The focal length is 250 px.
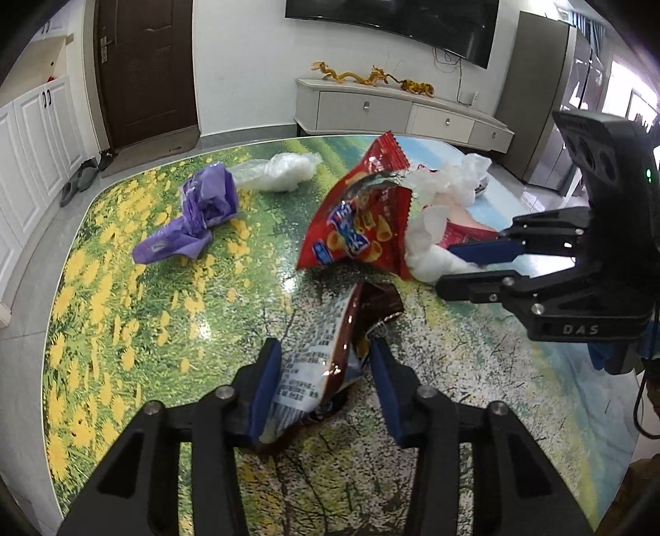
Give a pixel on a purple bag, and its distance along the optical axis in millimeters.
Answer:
[198, 215], 164 millimeters

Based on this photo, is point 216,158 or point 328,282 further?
point 216,158

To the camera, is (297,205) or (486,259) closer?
(486,259)

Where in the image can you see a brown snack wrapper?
(330, 351)

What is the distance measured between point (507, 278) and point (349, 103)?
1.377m

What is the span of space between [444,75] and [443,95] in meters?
0.178

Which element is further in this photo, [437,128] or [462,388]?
[437,128]

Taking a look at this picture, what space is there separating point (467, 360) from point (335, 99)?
4.495 feet

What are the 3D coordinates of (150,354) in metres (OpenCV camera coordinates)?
(-0.105, 0.046, 0.120)

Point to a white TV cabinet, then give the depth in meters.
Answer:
(392, 111), 1.220 meters

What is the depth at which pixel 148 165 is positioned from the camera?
3.935 ft

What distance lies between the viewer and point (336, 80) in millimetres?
1109

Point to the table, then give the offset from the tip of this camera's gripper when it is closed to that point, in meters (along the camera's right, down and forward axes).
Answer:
(123, 313), offset (-0.140, -0.010, 0.002)

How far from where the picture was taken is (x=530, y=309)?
0.095 m

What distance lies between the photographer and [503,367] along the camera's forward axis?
0.132 m

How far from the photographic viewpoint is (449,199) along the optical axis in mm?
182

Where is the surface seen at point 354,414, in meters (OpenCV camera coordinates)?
(0.014, 0.069, 0.114)

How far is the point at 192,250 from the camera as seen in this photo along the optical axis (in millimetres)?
157

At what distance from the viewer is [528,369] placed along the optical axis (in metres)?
0.130

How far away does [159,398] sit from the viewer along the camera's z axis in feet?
0.345

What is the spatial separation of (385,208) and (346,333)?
69mm

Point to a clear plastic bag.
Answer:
(280, 171)

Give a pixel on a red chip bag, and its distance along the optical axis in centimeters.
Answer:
[363, 222], 12.8 centimeters
